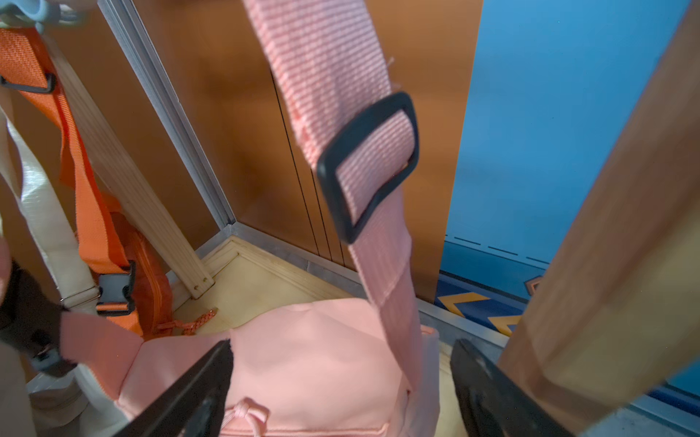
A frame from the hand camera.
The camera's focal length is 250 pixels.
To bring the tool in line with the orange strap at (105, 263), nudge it left.
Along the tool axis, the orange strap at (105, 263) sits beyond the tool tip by one hundred seventy-two millimetres.
